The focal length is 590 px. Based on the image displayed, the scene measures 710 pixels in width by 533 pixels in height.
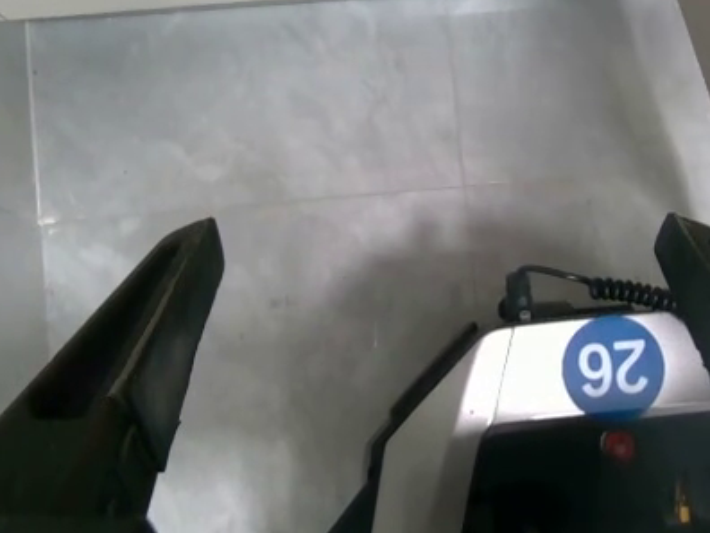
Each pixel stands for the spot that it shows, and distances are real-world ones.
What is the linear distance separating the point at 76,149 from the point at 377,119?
38.9cm

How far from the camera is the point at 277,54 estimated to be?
771mm

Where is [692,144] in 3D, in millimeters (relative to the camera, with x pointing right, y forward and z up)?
(463, 764, 167)

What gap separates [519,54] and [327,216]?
335mm

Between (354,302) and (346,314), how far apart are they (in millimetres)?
19

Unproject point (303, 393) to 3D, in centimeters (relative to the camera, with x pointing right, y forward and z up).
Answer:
(-6.4, 76.4, -16.4)

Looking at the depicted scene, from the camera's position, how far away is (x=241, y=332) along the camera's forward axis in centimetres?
76.5

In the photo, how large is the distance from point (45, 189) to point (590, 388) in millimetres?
694

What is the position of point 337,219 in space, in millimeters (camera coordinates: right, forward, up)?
(-21, 768, 61)

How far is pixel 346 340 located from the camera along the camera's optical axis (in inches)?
30.07

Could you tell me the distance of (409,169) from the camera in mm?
768

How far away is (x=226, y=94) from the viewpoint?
0.773 m

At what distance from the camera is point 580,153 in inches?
30.23

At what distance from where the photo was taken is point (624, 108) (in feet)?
2.514

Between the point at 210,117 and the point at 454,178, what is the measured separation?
0.327m

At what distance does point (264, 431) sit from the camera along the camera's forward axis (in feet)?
2.506

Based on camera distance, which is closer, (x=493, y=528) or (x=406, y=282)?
(x=493, y=528)

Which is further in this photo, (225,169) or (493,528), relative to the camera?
(225,169)

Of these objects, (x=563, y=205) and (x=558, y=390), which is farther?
(x=563, y=205)

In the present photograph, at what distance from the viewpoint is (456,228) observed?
0.765 meters

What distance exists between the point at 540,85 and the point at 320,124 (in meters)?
0.300
